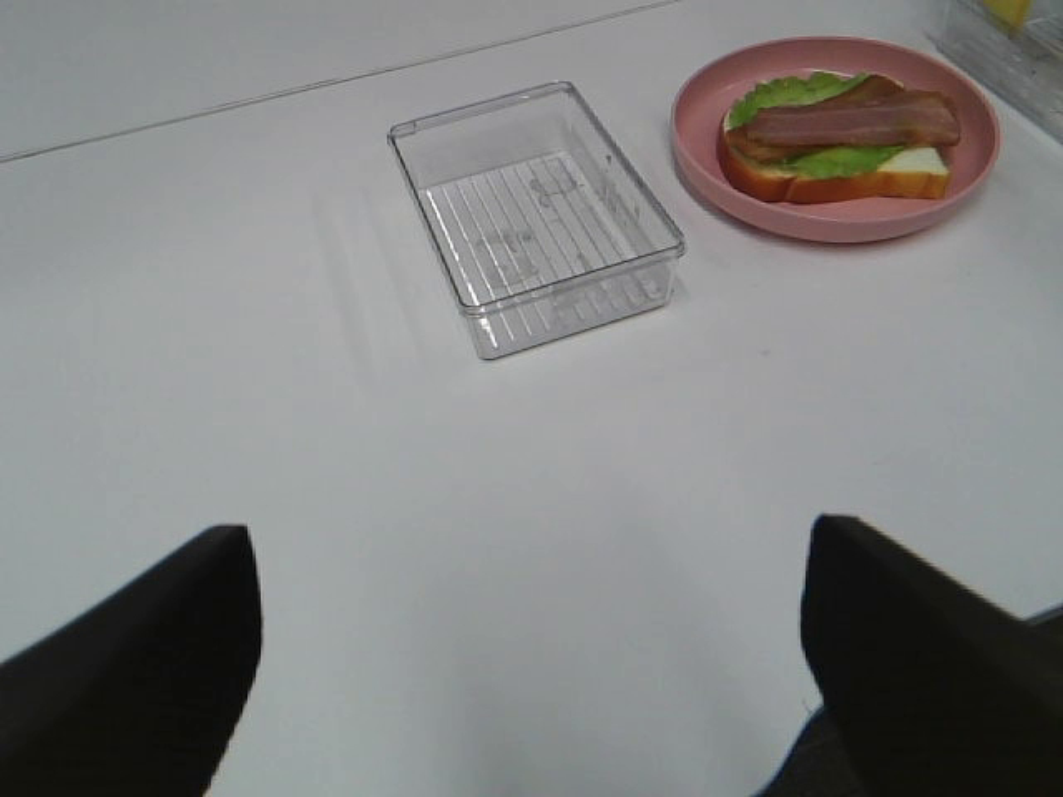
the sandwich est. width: 15.2 centimeters
